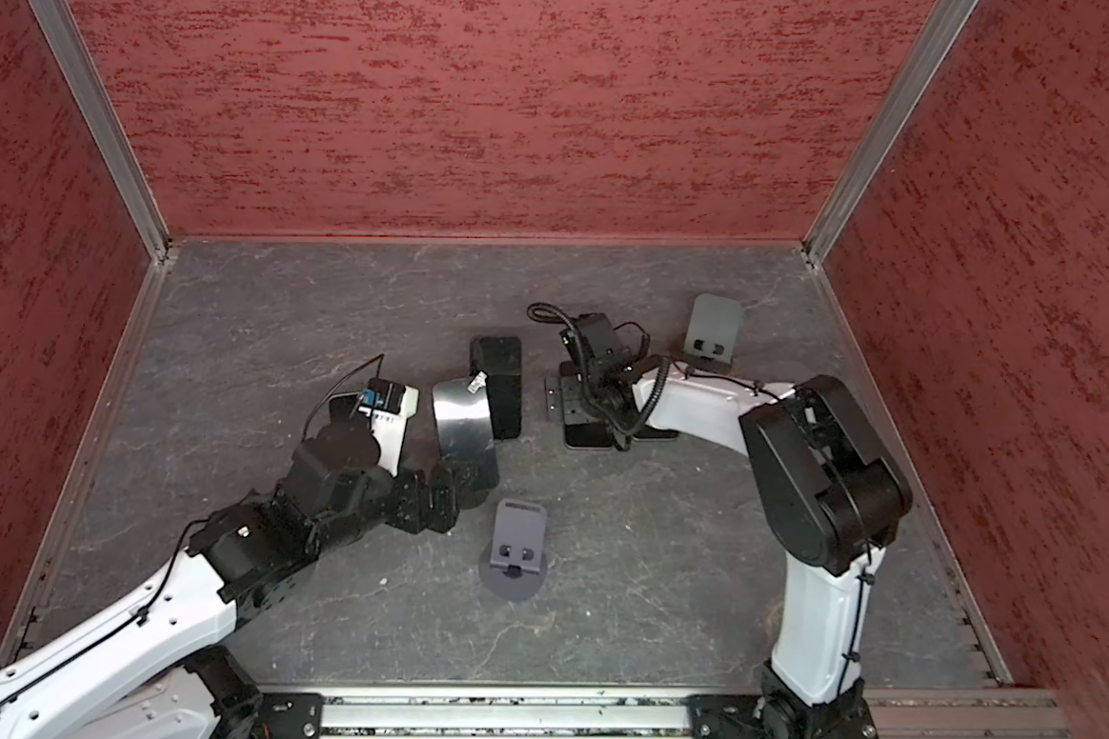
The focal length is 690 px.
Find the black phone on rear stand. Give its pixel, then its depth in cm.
(501, 360), 94.0 cm
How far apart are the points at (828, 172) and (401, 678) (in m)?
1.013
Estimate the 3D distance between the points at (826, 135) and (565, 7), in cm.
49.4
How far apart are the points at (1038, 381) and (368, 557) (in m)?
0.829
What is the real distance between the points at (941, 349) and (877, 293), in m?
0.167
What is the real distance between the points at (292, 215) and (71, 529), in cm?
59.4
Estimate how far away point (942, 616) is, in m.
0.845
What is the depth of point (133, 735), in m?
0.567
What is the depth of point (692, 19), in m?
0.940
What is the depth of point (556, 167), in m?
1.133
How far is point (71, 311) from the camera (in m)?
1.006
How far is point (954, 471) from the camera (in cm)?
94.0
